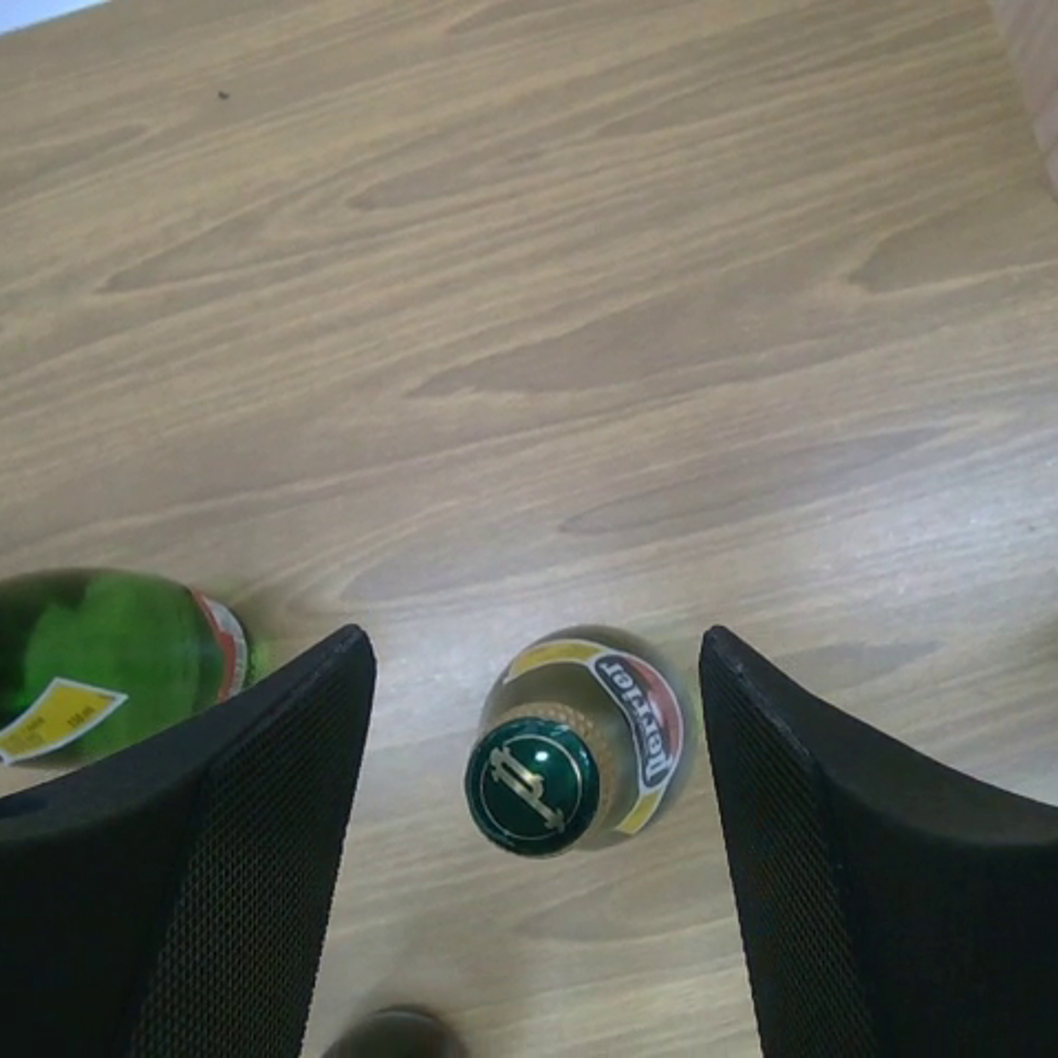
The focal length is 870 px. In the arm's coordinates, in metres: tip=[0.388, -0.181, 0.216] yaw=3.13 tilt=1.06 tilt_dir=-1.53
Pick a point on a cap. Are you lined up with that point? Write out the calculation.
Cap: pixel (534, 776)
Going straight down, the gripper lands at: (566, 663)
Error right in the picture: about -0.001 m
Error up in the picture: about -0.023 m
Picture right, in the arm's axes = (cos(yaw), sin(yaw)) = (cos(3.13), sin(3.13)) = (-1.000, 0.012)
Picture up, in the arm's axes = (-sin(yaw), cos(yaw)) = (-0.012, -1.000)
Move = error right * picture right + error up * picture up = -0.001 * (-1.000, 0.012) + (-0.023) * (-0.012, -1.000) = (0.001, 0.023) m
Target = tip + move = (0.388, -0.181) + (0.001, 0.023) = (0.389, -0.158) m
Distance to move = sqrt(0.001^2 + 0.023^2) = 0.023 m
Lined up (within 0.02 m)? 0.023 >= 0.02, so no
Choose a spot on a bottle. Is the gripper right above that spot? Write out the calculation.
Bottle: pixel (65, 666)
Going straight down, the gripper lands at: (566, 663)
Error right in the picture: about -0.147 m
Error up in the picture: about 0.001 m
Picture right, in the arm's axes = (cos(yaw), sin(yaw)) = (cos(3.13), sin(3.13)) = (-1.000, 0.012)
Picture up, in the arm's axes = (-sin(yaw), cos(yaw)) = (-0.012, -1.000)
Move = error right * picture right + error up * picture up = -0.147 * (-1.000, 0.012) + 0.001 * (-0.012, -1.000) = (0.147, -0.003) m
Target = tip + move = (0.388, -0.181) + (0.147, -0.003) = (0.535, -0.184) m
Distance to move = sqrt(0.147^2 + (-0.003)^2) = 0.147 m
Lined up (within 0.02 m)? 0.147 >= 0.02, so no
